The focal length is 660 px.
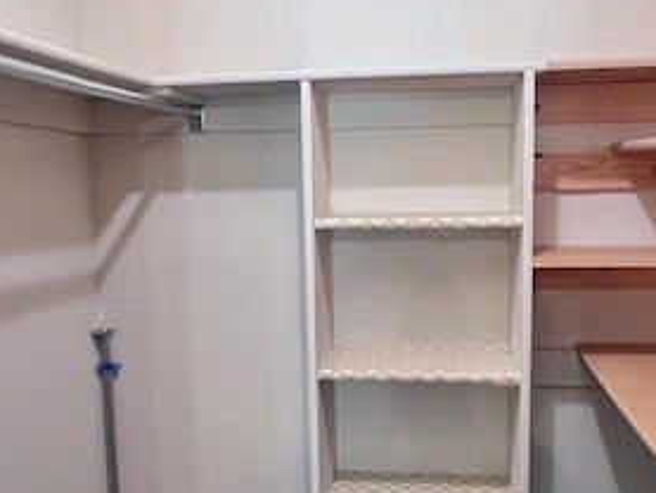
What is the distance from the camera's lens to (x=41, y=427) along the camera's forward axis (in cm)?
167

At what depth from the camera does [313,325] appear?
5.46 ft

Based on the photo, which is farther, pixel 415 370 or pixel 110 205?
pixel 110 205

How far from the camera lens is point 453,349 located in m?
1.84

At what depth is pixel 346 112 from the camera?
1.86m

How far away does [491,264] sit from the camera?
1.85m

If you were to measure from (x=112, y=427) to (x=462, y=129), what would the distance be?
134 cm

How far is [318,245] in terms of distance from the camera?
1.72m

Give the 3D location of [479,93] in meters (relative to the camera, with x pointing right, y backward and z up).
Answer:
(0.41, -1.81, 0.41)

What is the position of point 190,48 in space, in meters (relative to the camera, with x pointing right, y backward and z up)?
(-0.39, -1.92, 0.56)

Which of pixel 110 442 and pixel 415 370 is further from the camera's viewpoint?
pixel 110 442

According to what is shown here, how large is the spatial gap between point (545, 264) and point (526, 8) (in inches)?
28.0

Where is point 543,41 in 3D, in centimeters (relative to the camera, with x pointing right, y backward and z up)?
(58, -179, 54)

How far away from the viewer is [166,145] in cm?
194

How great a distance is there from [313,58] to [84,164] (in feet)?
2.38

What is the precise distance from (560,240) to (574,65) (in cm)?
50

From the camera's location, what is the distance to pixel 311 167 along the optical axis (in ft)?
5.41

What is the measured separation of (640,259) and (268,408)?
1.10 meters

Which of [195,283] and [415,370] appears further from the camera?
[195,283]

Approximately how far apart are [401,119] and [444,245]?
0.37 m

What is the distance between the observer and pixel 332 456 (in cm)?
188
